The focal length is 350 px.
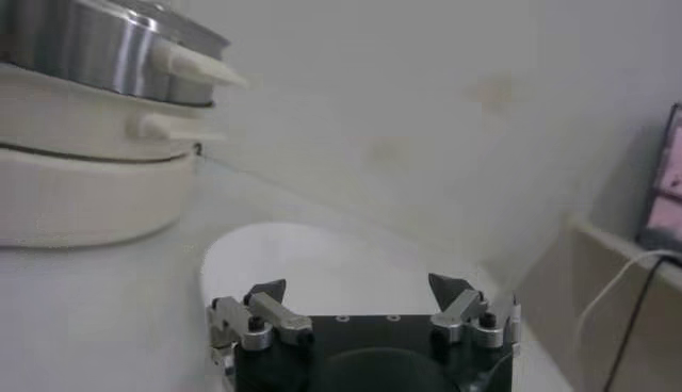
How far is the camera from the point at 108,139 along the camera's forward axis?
11.38 inches

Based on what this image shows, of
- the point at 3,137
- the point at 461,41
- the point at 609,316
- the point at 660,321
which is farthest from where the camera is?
the point at 461,41

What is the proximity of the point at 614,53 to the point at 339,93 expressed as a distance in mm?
507

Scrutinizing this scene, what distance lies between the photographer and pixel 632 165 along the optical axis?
0.673 m

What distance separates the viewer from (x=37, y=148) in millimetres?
265

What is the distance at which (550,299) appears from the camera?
727 mm

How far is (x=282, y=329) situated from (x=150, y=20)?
0.879 ft

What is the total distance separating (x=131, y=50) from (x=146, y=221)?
167mm

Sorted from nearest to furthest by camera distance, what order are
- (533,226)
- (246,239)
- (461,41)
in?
(246,239)
(461,41)
(533,226)

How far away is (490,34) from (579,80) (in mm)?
187

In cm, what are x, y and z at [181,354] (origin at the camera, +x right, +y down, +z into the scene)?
(-11.8, 11.0, 25.4)

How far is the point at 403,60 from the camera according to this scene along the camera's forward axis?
66.0cm

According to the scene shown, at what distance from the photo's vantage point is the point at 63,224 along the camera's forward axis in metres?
0.293

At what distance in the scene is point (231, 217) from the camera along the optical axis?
500mm

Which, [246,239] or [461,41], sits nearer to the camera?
[246,239]

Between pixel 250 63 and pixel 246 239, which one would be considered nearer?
pixel 246 239

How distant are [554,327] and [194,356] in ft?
2.363

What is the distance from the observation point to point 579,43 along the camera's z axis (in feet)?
2.076

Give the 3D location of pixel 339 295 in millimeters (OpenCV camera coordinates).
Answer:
(-5, 106, 400)

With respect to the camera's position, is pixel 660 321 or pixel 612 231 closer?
pixel 660 321

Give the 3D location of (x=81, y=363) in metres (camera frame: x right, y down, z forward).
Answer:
(-0.167, 0.102, 0.220)

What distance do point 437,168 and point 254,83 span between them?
1.310ft

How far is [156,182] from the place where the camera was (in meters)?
0.346
